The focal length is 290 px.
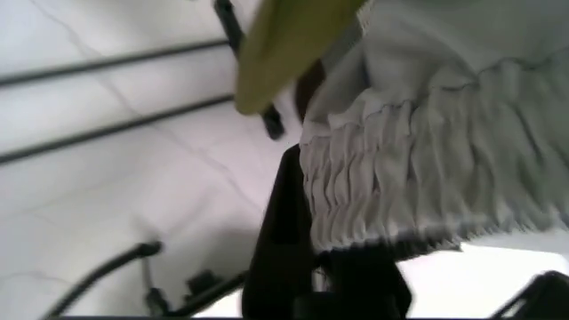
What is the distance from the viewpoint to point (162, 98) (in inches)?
26.18

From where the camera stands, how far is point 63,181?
1.862 ft

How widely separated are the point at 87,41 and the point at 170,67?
17.3 centimetres

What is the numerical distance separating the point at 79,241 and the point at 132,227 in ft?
0.308

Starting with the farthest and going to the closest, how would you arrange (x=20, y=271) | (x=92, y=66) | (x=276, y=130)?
(x=276, y=130), (x=92, y=66), (x=20, y=271)

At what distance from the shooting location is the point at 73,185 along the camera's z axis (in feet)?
1.879

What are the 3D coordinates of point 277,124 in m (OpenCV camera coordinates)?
(-0.013, -0.093, 0.765)

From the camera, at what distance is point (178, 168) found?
2.164ft

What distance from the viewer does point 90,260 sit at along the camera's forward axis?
56.2cm

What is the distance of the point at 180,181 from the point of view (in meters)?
0.659

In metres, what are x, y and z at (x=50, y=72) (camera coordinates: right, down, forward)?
(-0.474, -0.179, 0.584)

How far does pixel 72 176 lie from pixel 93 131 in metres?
0.101

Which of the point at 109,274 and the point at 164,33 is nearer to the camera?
the point at 109,274

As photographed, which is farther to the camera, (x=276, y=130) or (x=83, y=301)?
(x=276, y=130)

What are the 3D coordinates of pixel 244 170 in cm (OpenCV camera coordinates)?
(-9.4, 2.5, 72.6)

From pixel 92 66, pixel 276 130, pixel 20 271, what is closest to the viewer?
pixel 20 271

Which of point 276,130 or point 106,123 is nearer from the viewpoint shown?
point 106,123

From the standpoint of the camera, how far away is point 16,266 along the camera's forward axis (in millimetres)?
519

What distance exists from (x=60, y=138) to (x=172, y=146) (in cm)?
21.1

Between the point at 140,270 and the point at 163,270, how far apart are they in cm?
4.5

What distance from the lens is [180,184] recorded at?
2.162ft

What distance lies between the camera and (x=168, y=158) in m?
0.653

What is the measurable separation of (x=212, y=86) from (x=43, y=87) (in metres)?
0.342
